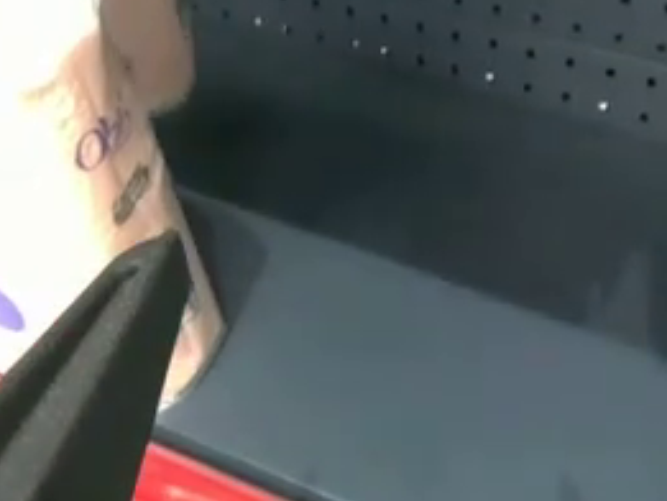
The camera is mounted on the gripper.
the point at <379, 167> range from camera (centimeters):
49
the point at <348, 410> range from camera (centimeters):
39
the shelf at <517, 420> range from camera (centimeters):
37
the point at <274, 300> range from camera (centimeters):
43
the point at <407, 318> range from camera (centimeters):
42
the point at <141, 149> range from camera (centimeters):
32
